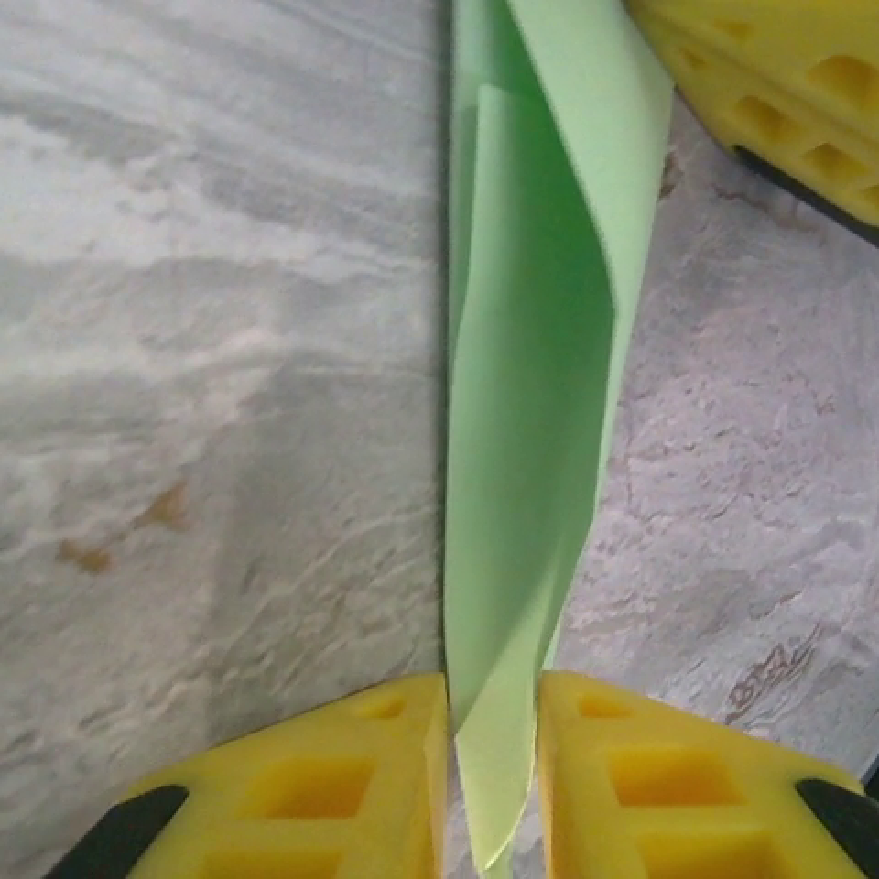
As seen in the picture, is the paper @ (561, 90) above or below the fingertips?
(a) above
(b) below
a
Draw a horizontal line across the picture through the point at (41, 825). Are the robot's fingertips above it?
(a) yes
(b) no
a
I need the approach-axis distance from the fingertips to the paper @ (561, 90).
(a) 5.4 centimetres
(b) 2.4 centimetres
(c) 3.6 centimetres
b
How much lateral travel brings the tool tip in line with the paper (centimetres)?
Right 0.9 centimetres
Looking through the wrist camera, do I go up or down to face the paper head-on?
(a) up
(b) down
a
